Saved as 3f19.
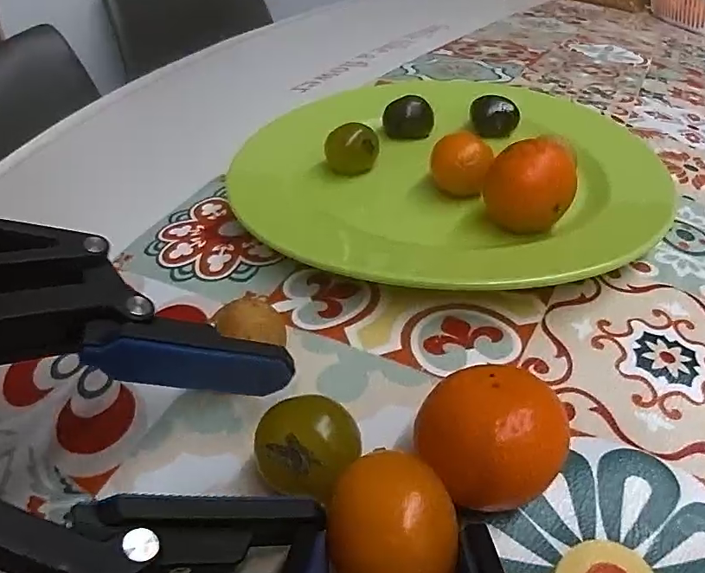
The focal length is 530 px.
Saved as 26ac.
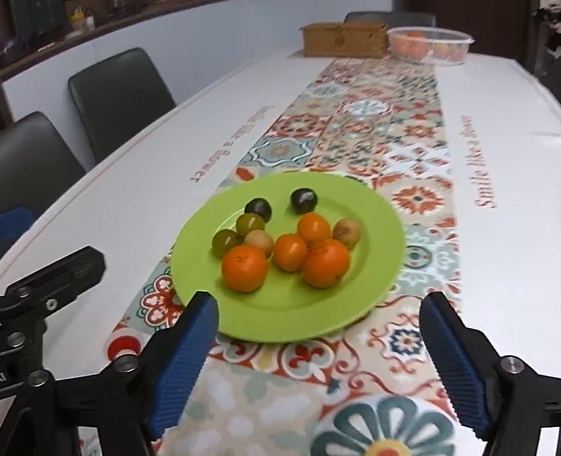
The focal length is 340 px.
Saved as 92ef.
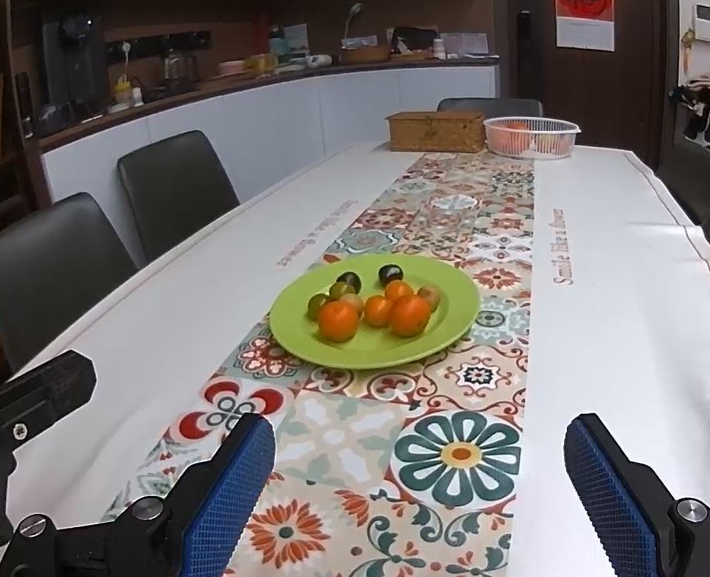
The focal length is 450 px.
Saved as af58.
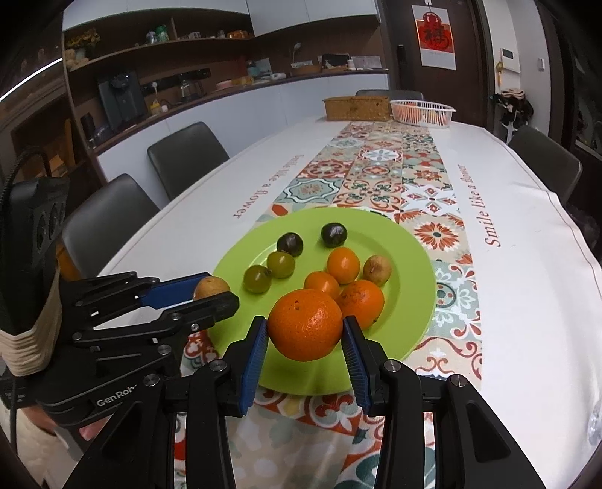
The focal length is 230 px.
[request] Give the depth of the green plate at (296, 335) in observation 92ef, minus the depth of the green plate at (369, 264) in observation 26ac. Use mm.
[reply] 162 millimetres
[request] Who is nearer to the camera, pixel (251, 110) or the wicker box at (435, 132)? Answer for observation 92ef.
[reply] the wicker box at (435, 132)
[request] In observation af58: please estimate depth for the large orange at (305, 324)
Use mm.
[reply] approx. 103 millimetres
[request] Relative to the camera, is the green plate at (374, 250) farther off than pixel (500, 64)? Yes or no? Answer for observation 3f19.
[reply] no
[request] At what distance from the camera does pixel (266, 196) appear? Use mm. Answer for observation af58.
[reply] approx. 394 millimetres
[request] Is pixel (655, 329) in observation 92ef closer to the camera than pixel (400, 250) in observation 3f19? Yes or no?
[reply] no
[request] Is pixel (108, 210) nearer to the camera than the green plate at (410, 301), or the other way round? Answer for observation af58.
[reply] the green plate at (410, 301)
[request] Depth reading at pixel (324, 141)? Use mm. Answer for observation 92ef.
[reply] approx. 2233 millimetres
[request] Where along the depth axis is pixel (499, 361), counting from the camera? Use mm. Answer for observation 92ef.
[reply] approx. 386 millimetres
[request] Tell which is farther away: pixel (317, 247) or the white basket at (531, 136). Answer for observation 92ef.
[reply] the white basket at (531, 136)
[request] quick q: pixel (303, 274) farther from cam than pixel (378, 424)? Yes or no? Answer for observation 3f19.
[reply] yes
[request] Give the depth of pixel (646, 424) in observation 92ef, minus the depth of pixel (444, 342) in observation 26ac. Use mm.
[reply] 197 millimetres
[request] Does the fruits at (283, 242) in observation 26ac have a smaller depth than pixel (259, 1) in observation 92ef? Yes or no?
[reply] yes
